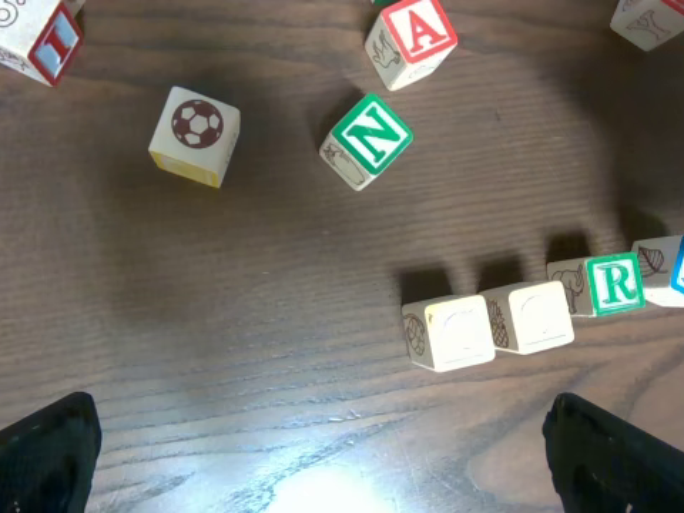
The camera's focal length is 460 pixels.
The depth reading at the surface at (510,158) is 25.8 cm.
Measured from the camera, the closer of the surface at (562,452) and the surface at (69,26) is the surface at (562,452).
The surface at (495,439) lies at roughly 24.1 cm from the camera.
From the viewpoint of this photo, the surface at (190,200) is 21.7 cm away.
